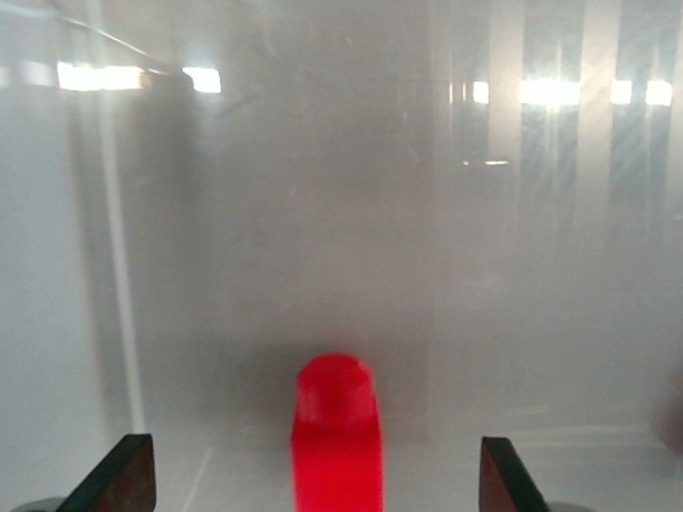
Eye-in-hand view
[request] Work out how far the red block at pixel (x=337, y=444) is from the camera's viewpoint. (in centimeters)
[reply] Around 18.4 cm.
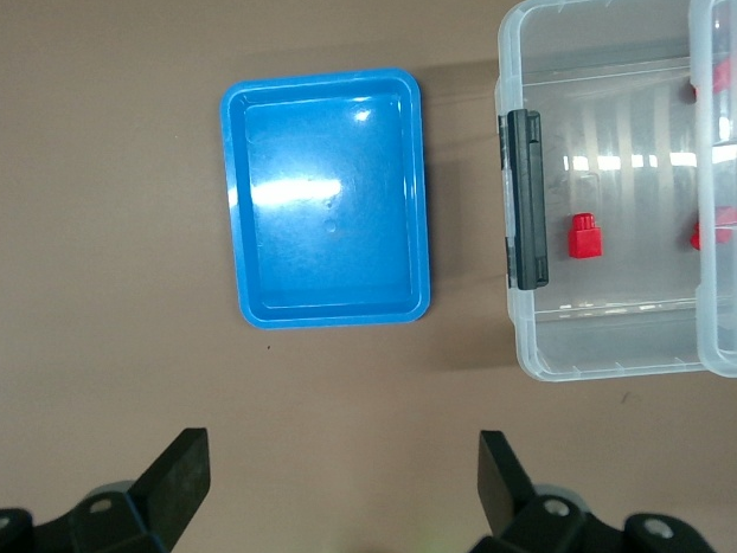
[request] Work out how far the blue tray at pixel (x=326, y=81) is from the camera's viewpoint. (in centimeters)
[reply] Around 59.9 cm.
